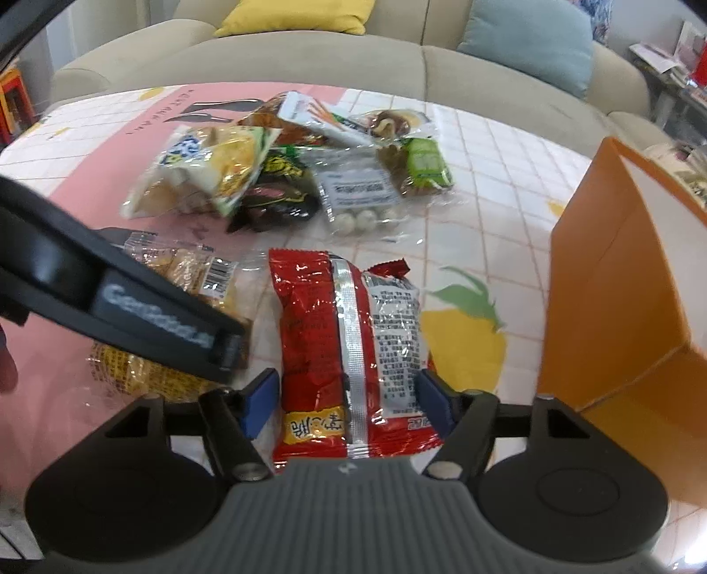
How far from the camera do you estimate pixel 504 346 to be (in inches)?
7.63

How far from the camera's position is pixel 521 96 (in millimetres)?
542

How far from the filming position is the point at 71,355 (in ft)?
0.515

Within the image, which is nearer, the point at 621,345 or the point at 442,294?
the point at 621,345

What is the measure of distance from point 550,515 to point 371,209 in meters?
0.220

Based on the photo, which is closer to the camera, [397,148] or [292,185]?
[292,185]

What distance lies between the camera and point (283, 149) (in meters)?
0.256

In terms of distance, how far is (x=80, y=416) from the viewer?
13.6 centimetres

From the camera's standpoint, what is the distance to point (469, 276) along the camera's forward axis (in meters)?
0.226

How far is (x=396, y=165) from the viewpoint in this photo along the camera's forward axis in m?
0.258

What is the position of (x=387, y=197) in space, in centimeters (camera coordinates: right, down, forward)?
(2.9, -7.6, 24.2)

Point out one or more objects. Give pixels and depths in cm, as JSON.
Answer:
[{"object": "red foil packet", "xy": [349, 336], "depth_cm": 13.8}, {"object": "open orange box", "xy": [619, 265], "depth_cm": 12.8}, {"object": "beige sofa", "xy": [309, 58], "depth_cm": 52.8}]

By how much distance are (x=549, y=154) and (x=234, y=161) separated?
0.440 meters

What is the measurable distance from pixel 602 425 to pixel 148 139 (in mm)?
486

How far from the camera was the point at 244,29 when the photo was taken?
27.02 inches

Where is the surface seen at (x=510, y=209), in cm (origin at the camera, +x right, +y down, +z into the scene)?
(15.5, -8.6, 28.4)

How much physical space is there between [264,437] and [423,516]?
0.384 feet

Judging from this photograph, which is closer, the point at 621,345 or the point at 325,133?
the point at 621,345
